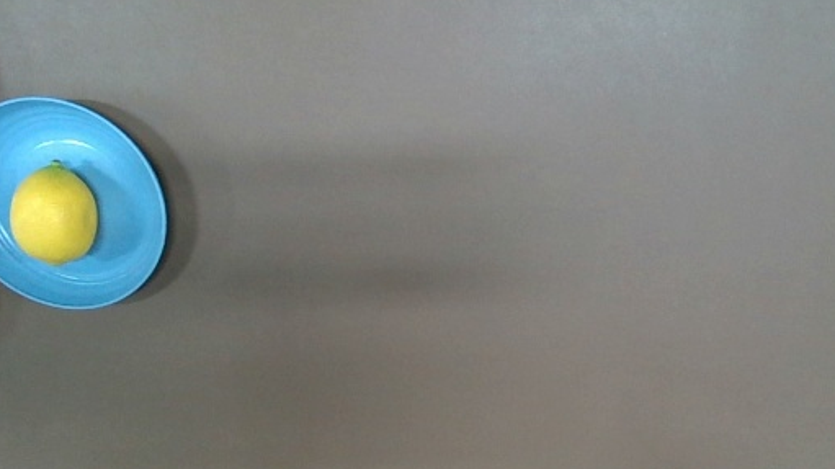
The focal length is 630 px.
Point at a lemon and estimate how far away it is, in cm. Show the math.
Location: (54, 216)
Endpoints: (27, 177), (80, 257)
Size in the image = sqrt((80 - 27)^2 + (257 - 177)^2) = 96 px
True size ≈ 7.9 cm
Depth = focal length * true size / size in the image = 630 * 7.9 / 96 = 51.8 cm
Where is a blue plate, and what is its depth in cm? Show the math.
Location: (18, 134)
Endpoints: (67, 102), (67, 308)
Size in the image = 308 - 102 = 206 px
True size ≈ 19.4 cm
Depth = focal length * true size / size in the image = 630 * 19.4 / 206 = 59.3 cm
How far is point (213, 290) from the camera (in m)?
0.617
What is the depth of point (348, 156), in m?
0.577
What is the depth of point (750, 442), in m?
0.651
